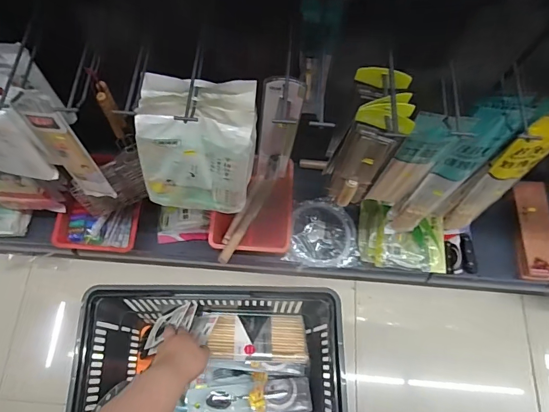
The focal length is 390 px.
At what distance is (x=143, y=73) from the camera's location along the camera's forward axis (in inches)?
27.22

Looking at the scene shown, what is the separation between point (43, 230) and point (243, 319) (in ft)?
2.871

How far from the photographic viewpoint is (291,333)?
0.786 meters

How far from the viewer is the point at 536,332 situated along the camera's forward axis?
1429 mm

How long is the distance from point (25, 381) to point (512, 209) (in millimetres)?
1781

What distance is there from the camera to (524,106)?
2.300 ft

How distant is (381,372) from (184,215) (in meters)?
1.142

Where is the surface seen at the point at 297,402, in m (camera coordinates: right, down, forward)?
(0.042, 0.390, 0.758)

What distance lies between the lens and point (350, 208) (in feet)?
4.408

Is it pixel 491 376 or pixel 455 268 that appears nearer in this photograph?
pixel 455 268

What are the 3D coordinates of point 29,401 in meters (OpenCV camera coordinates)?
(-0.894, 0.713, 1.323)

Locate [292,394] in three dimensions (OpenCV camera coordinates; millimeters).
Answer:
(32, 373, 757)

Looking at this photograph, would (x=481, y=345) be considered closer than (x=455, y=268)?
No

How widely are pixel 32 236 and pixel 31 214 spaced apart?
0.077m

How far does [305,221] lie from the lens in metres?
1.300

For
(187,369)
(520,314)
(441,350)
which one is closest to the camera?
(187,369)

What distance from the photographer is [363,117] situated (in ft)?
2.235

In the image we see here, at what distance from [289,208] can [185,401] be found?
26.36 inches

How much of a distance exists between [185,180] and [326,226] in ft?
2.019

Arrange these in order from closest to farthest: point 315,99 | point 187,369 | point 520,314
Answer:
1. point 187,369
2. point 315,99
3. point 520,314

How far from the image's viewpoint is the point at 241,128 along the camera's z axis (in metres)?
0.718

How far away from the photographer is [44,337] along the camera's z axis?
133.6cm
